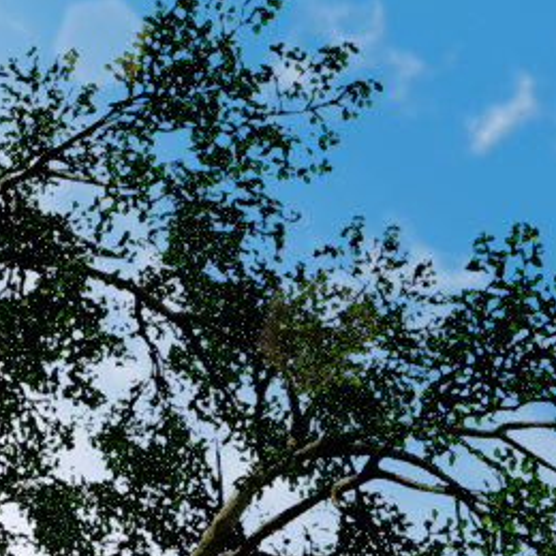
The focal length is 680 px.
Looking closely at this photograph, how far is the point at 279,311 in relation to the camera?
2747cm

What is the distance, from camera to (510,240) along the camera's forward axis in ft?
57.9

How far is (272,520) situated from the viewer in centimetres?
2464

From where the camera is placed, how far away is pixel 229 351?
2685cm

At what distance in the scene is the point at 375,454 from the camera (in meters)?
22.3

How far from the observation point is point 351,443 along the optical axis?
32.7 metres

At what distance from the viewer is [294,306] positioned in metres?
27.0
